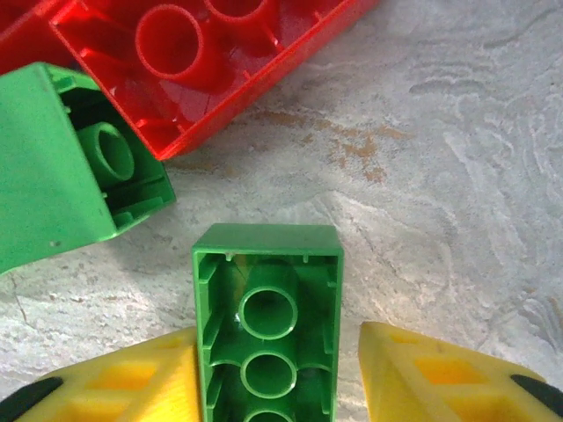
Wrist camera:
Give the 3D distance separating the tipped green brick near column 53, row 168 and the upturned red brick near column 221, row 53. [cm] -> 4.0cm.
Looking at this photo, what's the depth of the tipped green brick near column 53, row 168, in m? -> 0.059m.
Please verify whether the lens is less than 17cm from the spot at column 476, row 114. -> Yes.
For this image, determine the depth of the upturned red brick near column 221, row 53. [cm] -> 7.3cm.
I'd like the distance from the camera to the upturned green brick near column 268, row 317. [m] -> 0.075m.
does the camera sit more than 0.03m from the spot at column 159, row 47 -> Yes.
